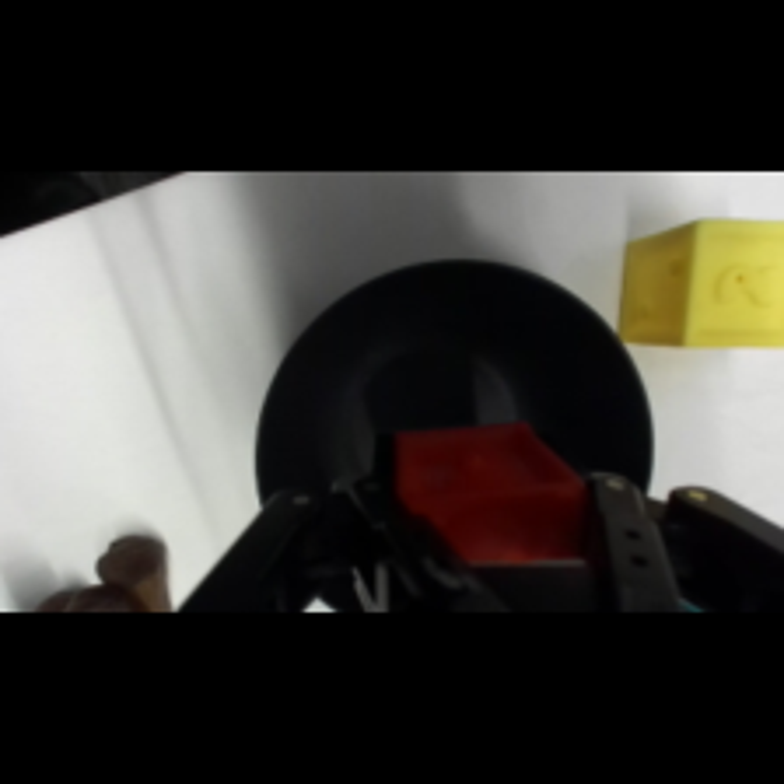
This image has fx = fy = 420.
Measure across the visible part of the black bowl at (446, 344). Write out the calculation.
Actual span ≈ 15.7 cm
Edge pixels: (275, 383), (636, 373)
Span in the image = √((636 - 275)² + (383 - 373)²) = 361 px
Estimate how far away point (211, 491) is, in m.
0.251
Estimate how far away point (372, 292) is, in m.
0.182
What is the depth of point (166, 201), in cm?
22.5
